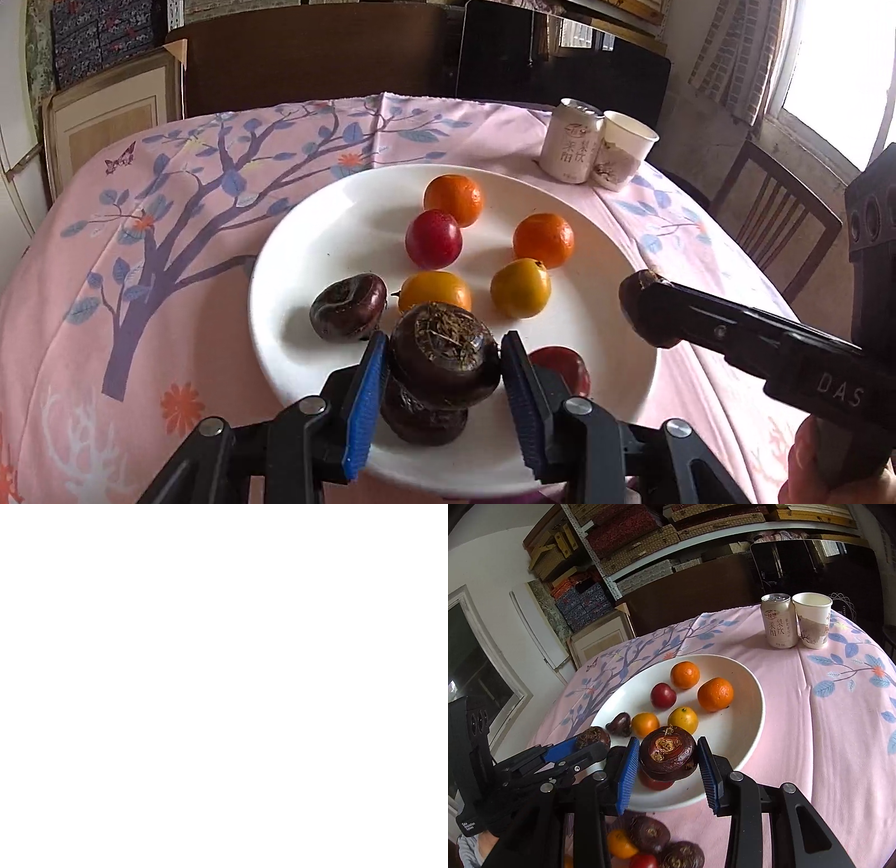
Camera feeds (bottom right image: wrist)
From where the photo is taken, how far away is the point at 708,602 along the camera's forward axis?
1005 mm

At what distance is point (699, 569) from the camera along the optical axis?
2.944ft

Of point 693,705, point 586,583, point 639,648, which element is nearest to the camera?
point 693,705

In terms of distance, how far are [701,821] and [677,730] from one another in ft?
0.35

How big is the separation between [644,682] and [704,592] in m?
0.88

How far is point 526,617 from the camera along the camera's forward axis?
1.01 m

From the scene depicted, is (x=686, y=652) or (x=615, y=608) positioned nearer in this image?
(x=686, y=652)

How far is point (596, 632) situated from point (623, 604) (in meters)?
0.32

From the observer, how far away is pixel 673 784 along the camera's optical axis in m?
0.18

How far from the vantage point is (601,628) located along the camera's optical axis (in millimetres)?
1219

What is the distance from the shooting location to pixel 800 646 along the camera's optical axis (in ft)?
0.86

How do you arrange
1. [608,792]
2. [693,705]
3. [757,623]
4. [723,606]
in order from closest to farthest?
[608,792] → [693,705] → [757,623] → [723,606]

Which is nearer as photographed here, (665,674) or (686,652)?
(665,674)

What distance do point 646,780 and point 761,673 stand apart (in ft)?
0.72

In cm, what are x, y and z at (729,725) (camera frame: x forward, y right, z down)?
(20.8, 7.0, 4.7)

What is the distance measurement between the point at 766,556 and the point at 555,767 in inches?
43.31

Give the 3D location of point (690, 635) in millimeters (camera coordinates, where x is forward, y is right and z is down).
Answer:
(452, 46, -129)

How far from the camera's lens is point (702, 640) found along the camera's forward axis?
0.41 m

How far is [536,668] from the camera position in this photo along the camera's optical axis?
1131 mm

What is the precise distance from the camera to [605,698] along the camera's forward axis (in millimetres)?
394

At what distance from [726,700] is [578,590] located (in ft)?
5.08

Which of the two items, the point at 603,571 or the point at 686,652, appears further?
the point at 603,571

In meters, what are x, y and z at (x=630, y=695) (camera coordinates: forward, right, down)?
(0.326, -0.075, 0.017)
